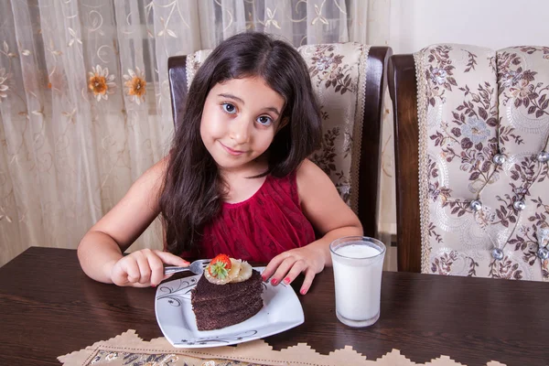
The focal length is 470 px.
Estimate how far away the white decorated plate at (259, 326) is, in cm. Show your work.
Edge pixels: (154, 312), (301, 304)
True span ~ 23.2 cm
Apparent span = sqrt((301 - 154)**2 + (312 - 304)**2) = 147 px
Distance = focal length * true span / apparent span = 470 * 23.2 / 147 = 74.2 cm
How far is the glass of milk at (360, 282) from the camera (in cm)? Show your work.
Edge pixels: (357, 236), (357, 327)
True span ~ 13.8 cm
Apparent span = 327 - 236 = 91 px
Distance = focal length * true span / apparent span = 470 * 13.8 / 91 = 71.3 cm
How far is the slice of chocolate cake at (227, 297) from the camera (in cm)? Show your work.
Edge pixels: (221, 254), (221, 328)
True span ~ 11.7 cm
Apparent span = 328 - 254 = 74 px
Distance = focal length * true span / apparent span = 470 * 11.7 / 74 = 74.3 cm
